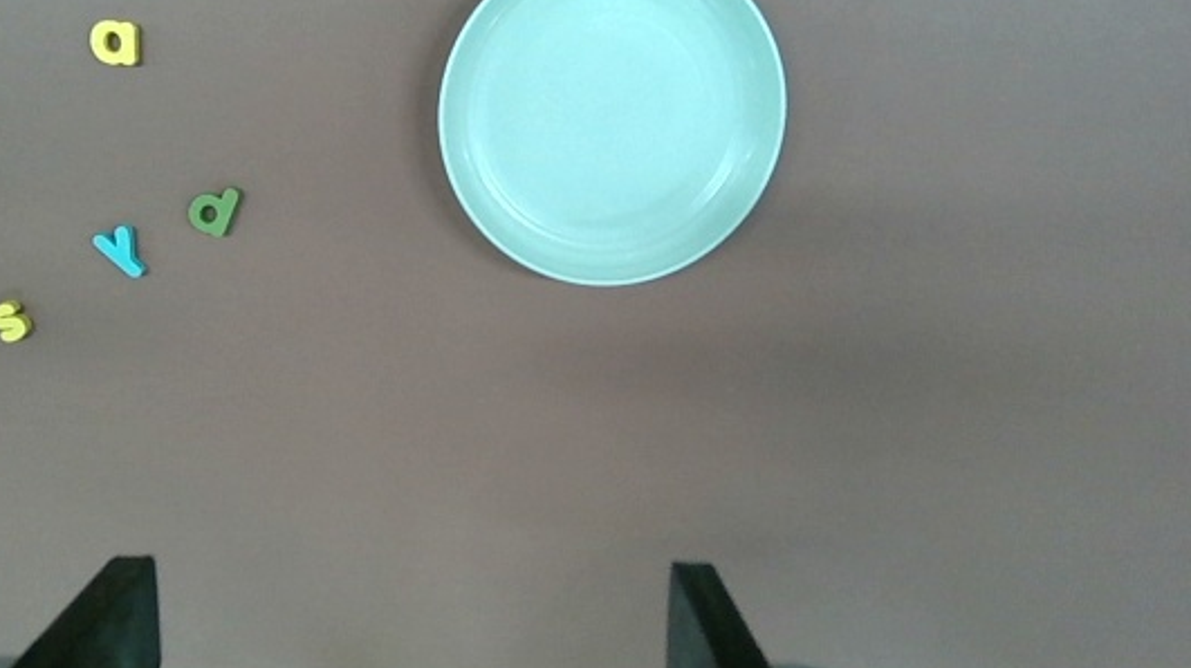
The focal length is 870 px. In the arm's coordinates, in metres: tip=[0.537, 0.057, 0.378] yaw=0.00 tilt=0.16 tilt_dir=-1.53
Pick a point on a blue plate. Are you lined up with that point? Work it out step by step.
Blue plate: at (615, 95)
Going straight down, the gripper lands at: (450, 195)
Offset right in the image: about 0.099 m
Offset up in the image: about 0.061 m
Image right, in the arm's axes = (cos(yaw), sin(yaw)) = (cos(0.00), sin(0.00)) = (1.000, 0.000)
Image up, in the arm's axes = (-sin(yaw), cos(yaw)) = (0.000, 1.000)
Move = offset right * image right + offset up * image up = 0.099 * (1.000, 0.000) + 0.061 * (0.000, 1.000) = (0.099, 0.061) m
Target = tip + move = (0.537, 0.057) + (0.099, 0.061) = (0.636, 0.118) m
Length of the move = sqrt(0.099^2 + 0.061^2) = 0.116 m
Lined up (within 0.02 m)? 0.116 >= 0.02, so no
